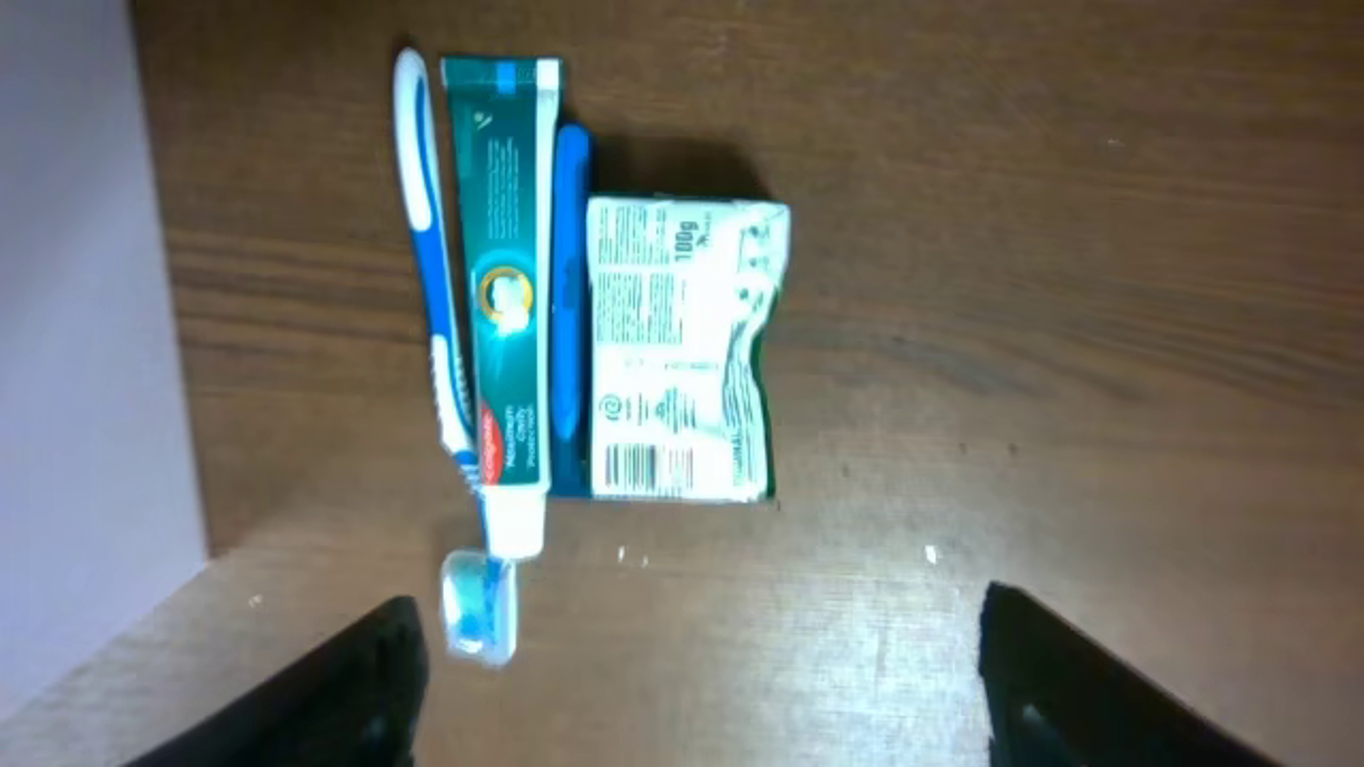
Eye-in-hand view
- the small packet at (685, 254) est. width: 4.5 cm
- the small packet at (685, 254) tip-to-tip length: 8.3 cm
